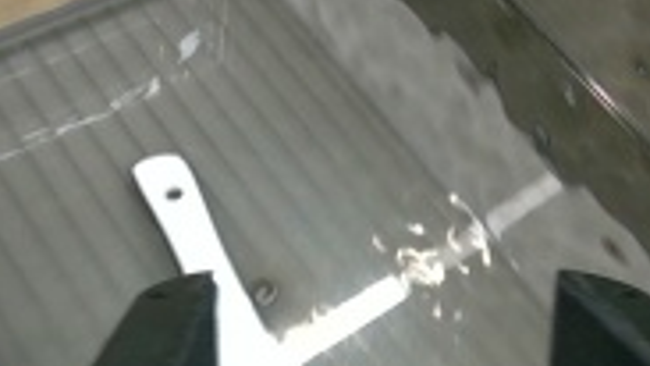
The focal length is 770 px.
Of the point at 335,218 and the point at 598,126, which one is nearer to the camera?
the point at 598,126

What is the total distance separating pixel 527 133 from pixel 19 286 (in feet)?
0.494

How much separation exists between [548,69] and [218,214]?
0.106 m

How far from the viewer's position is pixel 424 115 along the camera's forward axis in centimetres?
25.3

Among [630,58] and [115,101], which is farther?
[115,101]

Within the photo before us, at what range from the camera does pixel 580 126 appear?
0.659 ft

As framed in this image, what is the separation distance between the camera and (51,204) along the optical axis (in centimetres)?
23.5

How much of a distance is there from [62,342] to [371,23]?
13.8cm

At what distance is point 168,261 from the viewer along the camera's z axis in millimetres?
231

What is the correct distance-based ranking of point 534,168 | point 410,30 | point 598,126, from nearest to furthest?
point 598,126
point 534,168
point 410,30

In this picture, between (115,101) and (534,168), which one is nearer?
(534,168)

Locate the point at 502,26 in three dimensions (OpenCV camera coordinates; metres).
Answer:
(0.047, -0.041, 0.209)

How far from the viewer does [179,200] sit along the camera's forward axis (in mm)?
229

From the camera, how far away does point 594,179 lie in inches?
8.05

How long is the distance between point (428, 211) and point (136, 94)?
0.104m

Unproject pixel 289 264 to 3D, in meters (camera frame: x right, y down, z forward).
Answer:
(-0.011, 0.025, 0.236)

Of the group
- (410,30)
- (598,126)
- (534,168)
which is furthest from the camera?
(410,30)

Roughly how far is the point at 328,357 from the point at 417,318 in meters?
0.031

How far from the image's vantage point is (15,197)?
0.766 ft

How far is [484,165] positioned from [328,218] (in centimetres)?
5.1

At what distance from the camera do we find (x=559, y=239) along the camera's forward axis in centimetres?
22.6

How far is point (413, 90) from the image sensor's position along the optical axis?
0.830 ft

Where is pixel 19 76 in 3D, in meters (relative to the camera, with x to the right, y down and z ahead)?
(-0.100, -0.034, 0.257)
